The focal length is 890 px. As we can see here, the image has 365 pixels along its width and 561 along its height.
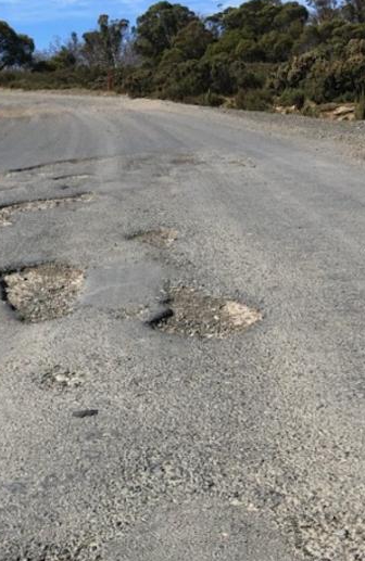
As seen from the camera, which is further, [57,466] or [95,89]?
[95,89]

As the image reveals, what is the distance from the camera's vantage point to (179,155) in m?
12.1

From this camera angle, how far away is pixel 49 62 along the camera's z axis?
56.1 meters

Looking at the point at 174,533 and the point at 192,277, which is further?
the point at 192,277

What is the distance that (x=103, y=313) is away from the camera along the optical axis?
489 cm

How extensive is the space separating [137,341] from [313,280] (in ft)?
4.92

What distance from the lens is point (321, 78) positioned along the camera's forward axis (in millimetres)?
23370

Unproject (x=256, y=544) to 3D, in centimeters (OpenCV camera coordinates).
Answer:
(22, 77, 254)

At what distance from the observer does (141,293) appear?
5.24 m

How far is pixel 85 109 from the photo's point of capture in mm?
23737

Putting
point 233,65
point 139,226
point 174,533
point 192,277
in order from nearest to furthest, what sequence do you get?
point 174,533 → point 192,277 → point 139,226 → point 233,65

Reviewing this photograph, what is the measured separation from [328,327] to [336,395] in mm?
926

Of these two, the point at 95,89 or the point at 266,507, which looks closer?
the point at 266,507

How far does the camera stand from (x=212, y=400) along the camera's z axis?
3672mm

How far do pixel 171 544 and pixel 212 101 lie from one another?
2462 cm

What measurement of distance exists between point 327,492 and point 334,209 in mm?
5232

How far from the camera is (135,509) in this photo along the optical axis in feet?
9.03

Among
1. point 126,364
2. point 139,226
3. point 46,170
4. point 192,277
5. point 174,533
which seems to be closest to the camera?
point 174,533

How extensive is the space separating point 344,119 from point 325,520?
15913 millimetres

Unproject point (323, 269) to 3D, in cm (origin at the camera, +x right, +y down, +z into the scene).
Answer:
(89, -6, 576)

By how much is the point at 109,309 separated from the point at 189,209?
10.00 feet

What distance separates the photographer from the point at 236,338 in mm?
4499

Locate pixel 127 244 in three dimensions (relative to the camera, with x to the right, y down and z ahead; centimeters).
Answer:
(-40, -26, 652)
